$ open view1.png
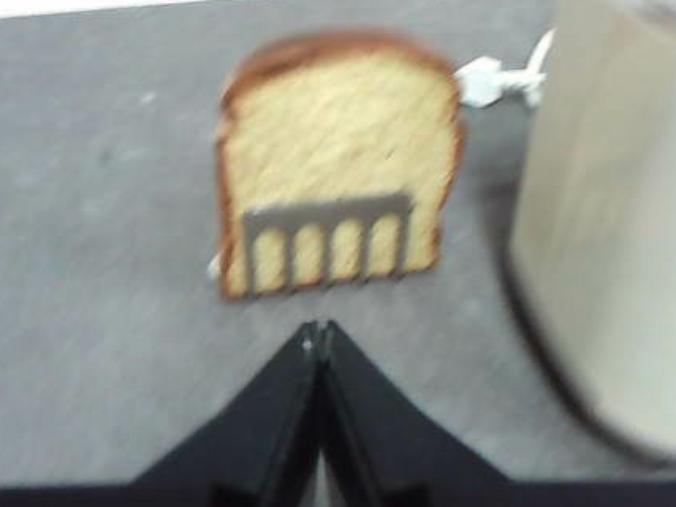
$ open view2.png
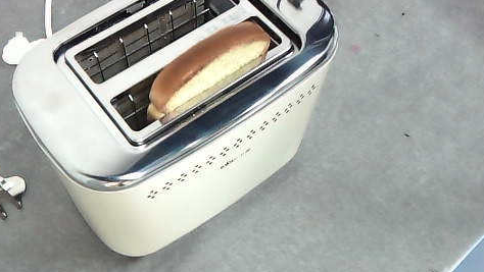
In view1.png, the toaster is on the right.
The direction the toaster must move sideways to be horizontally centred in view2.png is right.
